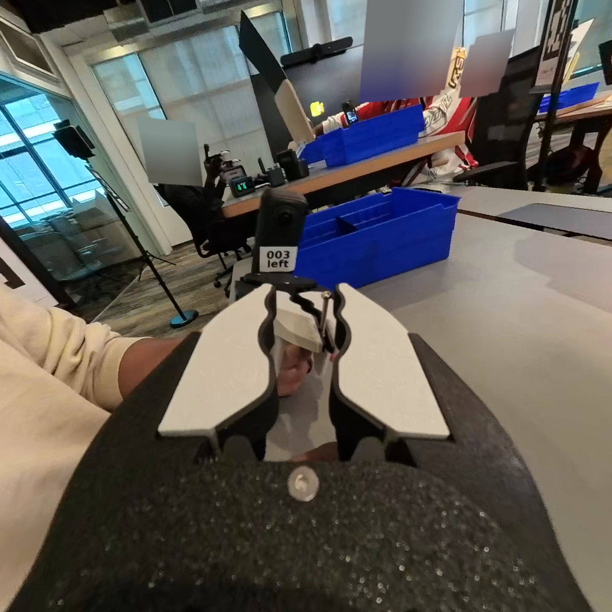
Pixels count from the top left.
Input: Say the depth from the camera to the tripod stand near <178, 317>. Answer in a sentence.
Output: The camera's distance to the tripod stand near <178, 317> comes out to 7.4 feet.
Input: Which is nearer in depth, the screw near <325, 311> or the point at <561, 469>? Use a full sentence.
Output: Measured from the camera, the closer of the screw near <325, 311> and the point at <561, 469> is the screw near <325, 311>.
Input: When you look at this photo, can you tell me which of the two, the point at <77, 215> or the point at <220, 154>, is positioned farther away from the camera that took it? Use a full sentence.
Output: Of the point at <77, 215> and the point at <220, 154>, the one sitting further away is the point at <77, 215>.
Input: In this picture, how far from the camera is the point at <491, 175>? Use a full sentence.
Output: Along the camera's viewing axis, the point at <491, 175> is 3.8 feet out.
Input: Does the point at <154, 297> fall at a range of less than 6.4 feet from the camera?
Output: no
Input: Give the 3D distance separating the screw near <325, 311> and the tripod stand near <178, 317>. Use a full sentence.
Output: A string stretched from the screw near <325, 311> to the tripod stand near <178, 317> would measure 7.8 feet.
